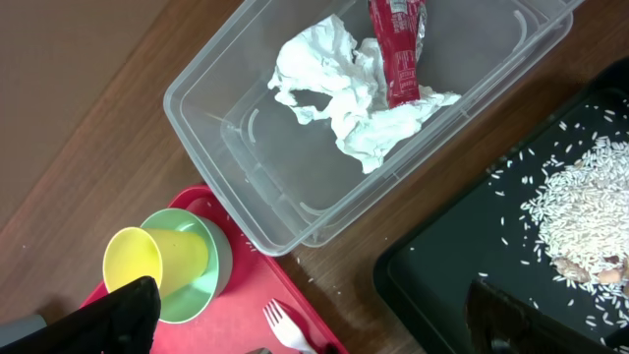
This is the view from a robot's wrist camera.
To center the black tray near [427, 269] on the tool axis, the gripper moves 4 in to the right and 5 in down.
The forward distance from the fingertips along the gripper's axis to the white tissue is 9 in.
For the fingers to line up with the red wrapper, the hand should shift 3 in to the right.
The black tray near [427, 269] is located 9 in from the end effector's fingertips.
